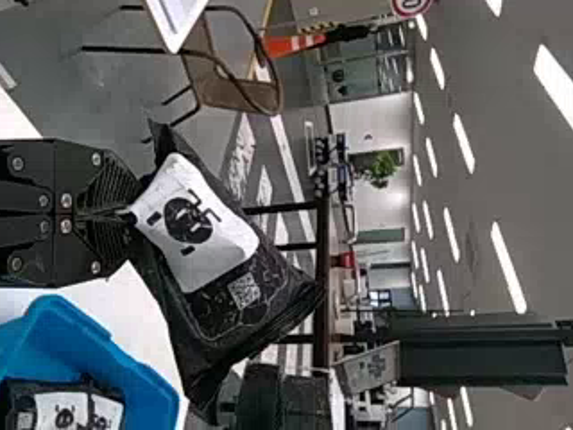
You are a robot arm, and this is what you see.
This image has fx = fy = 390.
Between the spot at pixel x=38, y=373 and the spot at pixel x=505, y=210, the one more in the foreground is the spot at pixel x=38, y=373.
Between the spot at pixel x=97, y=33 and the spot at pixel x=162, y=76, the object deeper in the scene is the spot at pixel x=162, y=76.
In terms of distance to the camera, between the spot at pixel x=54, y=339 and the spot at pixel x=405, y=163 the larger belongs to the spot at pixel x=405, y=163.
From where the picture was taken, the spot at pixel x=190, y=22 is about 1.06m away.
